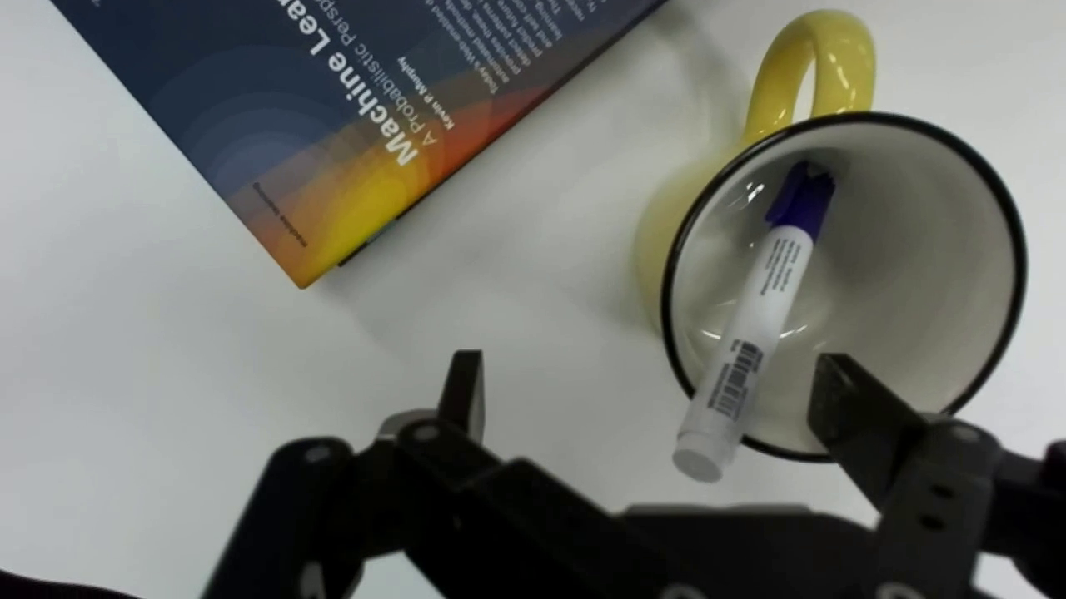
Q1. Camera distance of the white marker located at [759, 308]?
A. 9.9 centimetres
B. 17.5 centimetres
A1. B.

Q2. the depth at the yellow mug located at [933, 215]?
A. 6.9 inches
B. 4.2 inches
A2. A.

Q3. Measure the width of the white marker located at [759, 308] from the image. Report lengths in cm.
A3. 1.4 centimetres.

